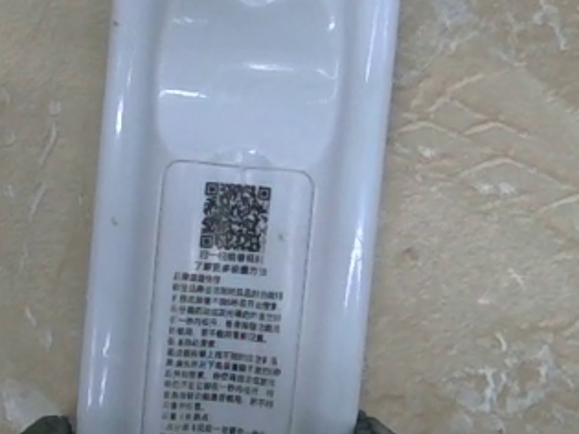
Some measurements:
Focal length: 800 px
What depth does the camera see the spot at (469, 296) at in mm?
The depth is 154 mm.
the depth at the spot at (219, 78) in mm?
134 mm or so.
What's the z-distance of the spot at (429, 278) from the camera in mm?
153 mm or so.
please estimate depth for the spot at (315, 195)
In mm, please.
Somewhere near 133 mm.
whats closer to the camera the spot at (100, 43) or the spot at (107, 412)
The spot at (107, 412), it seems.
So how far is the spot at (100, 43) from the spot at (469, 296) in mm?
They're about 84 mm apart.
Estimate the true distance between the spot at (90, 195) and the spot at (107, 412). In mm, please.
Close to 42 mm.
